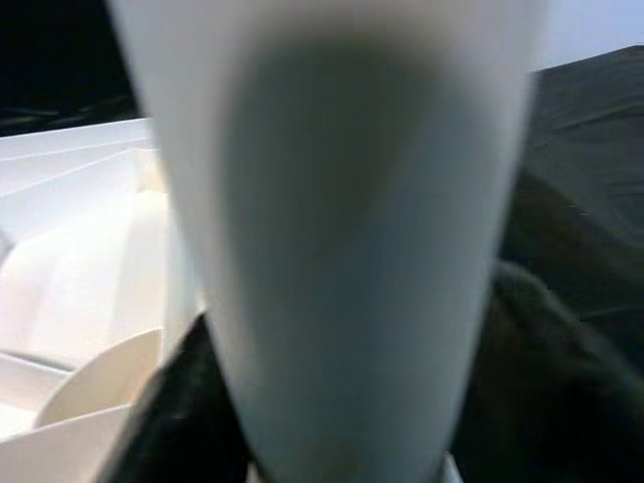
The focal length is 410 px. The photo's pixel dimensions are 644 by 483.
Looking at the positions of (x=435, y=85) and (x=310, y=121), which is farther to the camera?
(x=435, y=85)

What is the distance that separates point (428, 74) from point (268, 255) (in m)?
0.052

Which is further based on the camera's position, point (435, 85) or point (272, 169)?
point (435, 85)

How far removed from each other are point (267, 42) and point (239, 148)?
0.017 m

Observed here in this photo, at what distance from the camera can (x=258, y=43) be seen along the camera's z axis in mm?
65

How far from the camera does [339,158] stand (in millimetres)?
62

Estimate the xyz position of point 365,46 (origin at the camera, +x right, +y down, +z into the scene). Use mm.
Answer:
(7, -29, 63)

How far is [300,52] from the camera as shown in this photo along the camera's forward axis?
6.2 cm

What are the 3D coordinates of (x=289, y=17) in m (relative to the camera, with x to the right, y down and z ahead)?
(-0.005, -0.034, 0.063)

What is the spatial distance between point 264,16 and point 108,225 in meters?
0.283

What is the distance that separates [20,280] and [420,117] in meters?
0.264

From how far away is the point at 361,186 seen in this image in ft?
0.211

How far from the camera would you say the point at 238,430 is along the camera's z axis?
62 millimetres

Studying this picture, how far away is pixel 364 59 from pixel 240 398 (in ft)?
0.185

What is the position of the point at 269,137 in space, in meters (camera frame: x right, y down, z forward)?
(-0.008, -0.015, 0.063)

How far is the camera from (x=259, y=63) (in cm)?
6.4

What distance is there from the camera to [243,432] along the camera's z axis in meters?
0.062

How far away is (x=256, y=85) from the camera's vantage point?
2.52 inches

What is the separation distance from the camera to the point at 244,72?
0.217 feet

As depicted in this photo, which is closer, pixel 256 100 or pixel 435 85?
pixel 256 100

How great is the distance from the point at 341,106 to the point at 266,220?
0.021 meters
